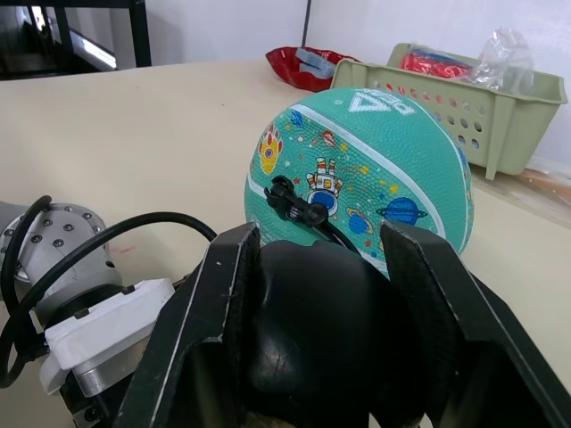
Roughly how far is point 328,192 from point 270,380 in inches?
6.17

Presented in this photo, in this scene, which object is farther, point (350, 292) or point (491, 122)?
point (491, 122)

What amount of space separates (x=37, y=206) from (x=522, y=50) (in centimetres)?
63.6

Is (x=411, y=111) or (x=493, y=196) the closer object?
(x=411, y=111)

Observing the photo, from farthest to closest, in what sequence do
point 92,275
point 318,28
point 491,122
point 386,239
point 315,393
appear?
point 318,28 > point 491,122 > point 92,275 > point 386,239 > point 315,393

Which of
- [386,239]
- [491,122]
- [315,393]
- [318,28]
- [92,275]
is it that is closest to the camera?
[315,393]

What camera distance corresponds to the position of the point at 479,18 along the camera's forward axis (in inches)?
25.77

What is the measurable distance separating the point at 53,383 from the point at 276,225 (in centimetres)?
14.9

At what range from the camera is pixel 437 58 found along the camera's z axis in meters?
0.605

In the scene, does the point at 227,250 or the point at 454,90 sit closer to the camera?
the point at 227,250

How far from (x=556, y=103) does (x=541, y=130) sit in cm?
3.4

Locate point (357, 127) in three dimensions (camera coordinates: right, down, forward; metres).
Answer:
(0.043, -0.053, 0.210)

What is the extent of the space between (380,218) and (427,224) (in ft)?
0.094

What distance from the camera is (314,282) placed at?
0.076m

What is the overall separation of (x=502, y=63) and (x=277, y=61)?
0.419 m

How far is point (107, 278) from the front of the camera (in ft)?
0.679

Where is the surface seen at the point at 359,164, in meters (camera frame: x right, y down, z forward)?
(0.042, -0.029, 0.202)

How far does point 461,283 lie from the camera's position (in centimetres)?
6.4

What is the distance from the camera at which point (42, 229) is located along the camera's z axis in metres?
0.206

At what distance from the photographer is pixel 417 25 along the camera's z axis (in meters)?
0.739

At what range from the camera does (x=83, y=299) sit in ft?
0.639

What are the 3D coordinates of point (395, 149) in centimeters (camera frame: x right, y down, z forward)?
(6.4, -3.8, 20.3)

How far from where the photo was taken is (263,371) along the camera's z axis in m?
0.064
